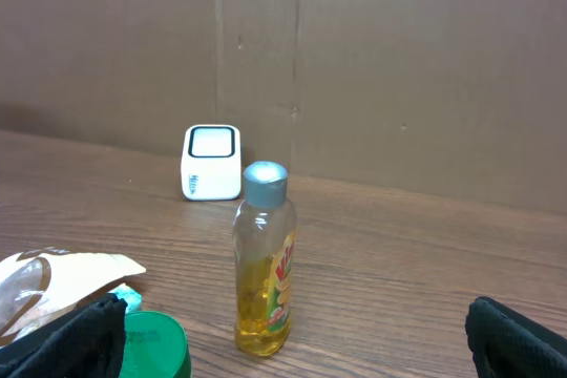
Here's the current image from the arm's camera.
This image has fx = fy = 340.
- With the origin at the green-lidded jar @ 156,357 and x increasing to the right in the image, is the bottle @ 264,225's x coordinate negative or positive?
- positive
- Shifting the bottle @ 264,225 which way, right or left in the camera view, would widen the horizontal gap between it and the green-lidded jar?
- right
